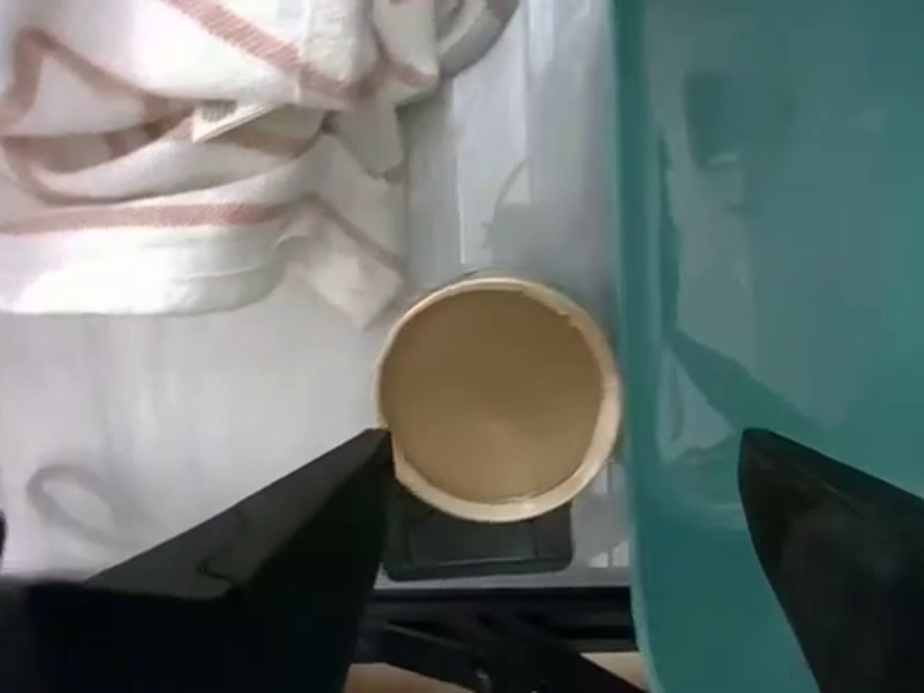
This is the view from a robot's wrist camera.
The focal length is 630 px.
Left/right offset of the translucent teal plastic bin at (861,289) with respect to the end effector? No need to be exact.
0.12 metres right

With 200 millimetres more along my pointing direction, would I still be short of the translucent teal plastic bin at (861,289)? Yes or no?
No

